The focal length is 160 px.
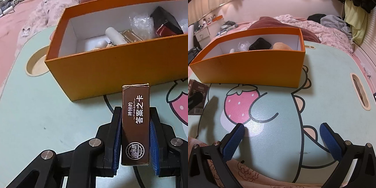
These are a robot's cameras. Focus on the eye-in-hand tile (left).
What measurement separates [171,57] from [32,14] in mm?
889

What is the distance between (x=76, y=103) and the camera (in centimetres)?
19.5

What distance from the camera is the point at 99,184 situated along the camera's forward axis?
133 millimetres

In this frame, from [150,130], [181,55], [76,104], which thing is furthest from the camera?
[76,104]

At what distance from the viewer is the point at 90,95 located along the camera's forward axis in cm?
18.7

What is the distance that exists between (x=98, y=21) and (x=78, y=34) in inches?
1.53

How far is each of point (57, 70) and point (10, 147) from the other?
0.13 meters

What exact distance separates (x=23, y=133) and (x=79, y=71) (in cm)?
11.7

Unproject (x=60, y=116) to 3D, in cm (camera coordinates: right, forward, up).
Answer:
(-4.2, 19.1, -2.8)

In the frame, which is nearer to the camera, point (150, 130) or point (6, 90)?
point (150, 130)

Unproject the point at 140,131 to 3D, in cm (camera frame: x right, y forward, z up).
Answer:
(2.9, 9.8, -2.5)

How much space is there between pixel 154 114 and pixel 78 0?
0.78m

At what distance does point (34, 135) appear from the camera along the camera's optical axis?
18.5 cm

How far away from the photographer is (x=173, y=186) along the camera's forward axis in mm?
110

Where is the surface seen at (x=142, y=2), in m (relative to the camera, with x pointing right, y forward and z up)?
(0.070, 0.204, 0.142)

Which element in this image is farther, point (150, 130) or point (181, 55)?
point (181, 55)

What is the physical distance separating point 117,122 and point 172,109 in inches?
3.35

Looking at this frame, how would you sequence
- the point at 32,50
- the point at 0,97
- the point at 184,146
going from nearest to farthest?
the point at 184,146
the point at 0,97
the point at 32,50

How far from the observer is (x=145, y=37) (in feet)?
0.66

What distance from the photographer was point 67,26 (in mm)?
218

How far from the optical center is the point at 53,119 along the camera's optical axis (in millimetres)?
191

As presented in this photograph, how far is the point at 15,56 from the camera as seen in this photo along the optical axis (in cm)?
59.8

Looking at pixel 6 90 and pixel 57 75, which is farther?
pixel 6 90
